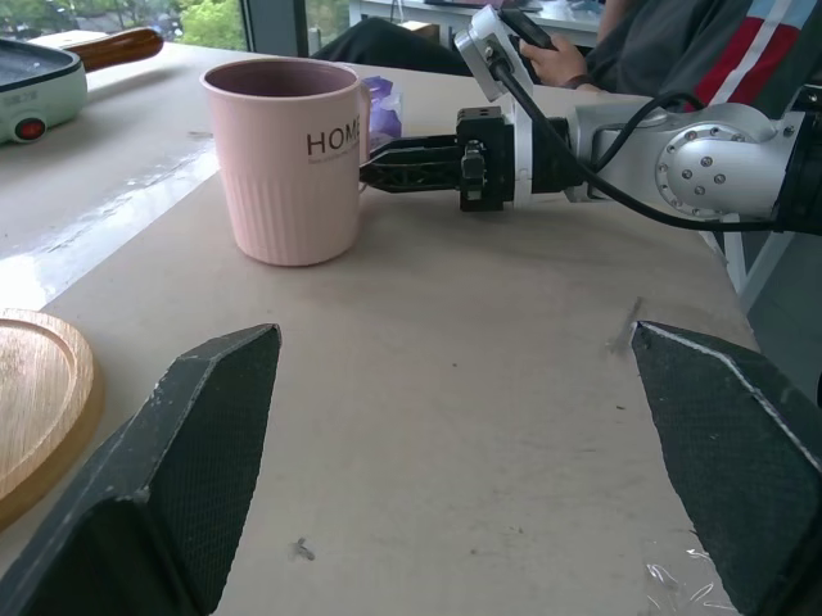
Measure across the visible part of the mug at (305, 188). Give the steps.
Actual size ≈ 11.6 cm
Edge pixels: (278, 58), (321, 260)
Apparent size = √((321 − 278)² + (260 − 58)²) = 207 px
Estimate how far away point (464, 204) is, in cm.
33.8
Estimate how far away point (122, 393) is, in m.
0.21
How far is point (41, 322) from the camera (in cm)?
22.8
